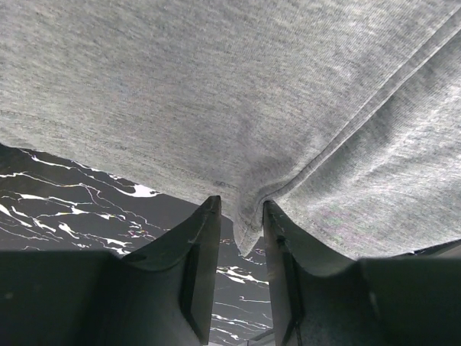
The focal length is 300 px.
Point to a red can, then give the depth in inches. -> Not found
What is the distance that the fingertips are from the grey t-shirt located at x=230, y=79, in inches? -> 2.5
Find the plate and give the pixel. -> Plate not found
